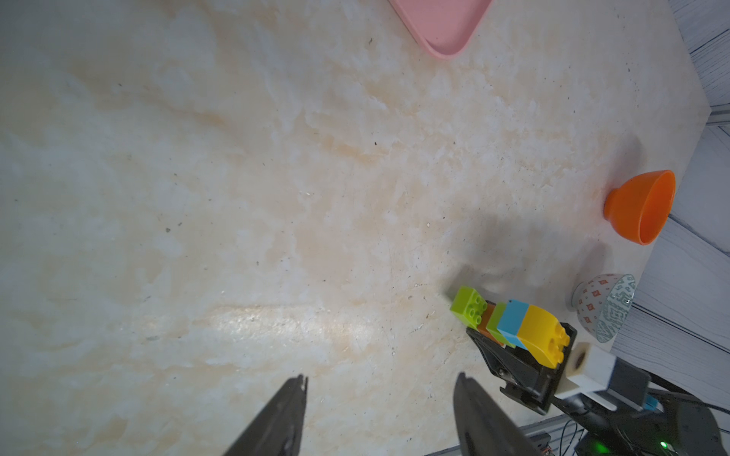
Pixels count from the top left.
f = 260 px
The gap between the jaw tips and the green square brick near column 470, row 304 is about 22.4 cm.
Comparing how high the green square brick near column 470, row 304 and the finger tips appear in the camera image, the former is higher.
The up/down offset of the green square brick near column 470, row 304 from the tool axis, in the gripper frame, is 10.5 cm down.
